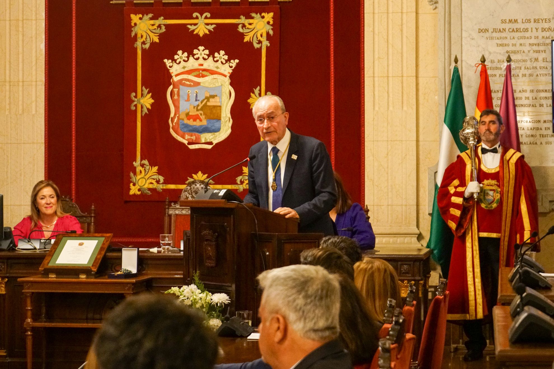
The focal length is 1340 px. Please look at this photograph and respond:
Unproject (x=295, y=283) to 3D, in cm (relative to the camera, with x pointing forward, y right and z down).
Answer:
(320, 5, 24)

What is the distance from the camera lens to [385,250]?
12195 millimetres

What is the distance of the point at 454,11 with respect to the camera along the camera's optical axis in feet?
42.6

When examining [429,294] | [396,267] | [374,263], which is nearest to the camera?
[374,263]

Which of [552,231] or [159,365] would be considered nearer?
[159,365]

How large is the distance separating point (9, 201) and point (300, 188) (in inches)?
286

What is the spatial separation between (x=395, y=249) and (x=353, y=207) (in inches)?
53.6

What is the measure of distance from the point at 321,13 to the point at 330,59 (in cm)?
48

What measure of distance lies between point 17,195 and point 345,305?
10.6 metres

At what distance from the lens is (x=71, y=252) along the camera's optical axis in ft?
33.0

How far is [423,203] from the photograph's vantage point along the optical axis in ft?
44.1

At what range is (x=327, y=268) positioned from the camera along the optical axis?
484 centimetres

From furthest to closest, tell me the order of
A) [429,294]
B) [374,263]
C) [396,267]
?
[429,294], [396,267], [374,263]

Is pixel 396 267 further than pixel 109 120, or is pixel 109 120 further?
pixel 109 120

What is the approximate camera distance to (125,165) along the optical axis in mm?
14117

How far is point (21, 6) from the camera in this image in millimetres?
14266

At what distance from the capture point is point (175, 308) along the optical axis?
1.99 m

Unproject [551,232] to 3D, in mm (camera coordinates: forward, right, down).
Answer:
(7180, 1478, 256)

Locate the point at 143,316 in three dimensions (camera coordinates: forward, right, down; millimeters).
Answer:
(1957, -195, 194)

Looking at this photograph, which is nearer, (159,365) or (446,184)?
(159,365)

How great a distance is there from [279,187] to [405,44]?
605cm

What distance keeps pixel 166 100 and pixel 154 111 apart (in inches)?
6.6

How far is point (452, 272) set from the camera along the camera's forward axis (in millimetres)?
11187
